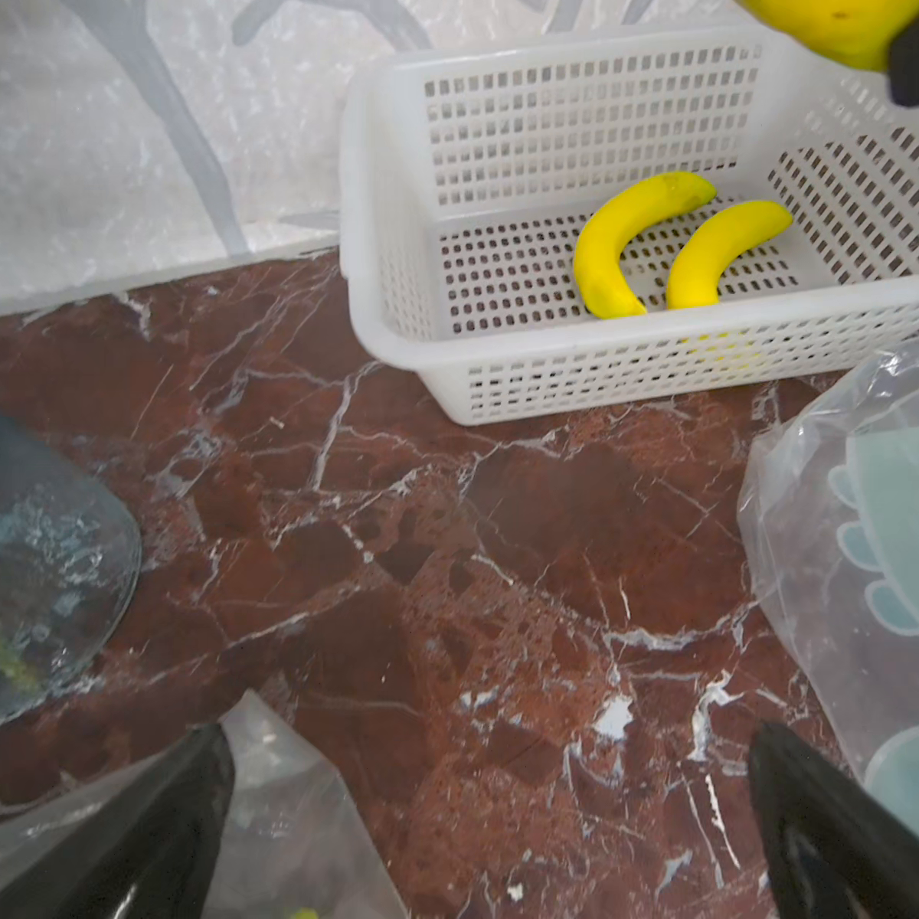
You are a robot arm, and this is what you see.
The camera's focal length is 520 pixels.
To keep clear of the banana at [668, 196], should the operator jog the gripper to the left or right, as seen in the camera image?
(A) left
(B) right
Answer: (A) left
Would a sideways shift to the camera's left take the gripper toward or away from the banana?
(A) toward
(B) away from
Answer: (B) away from
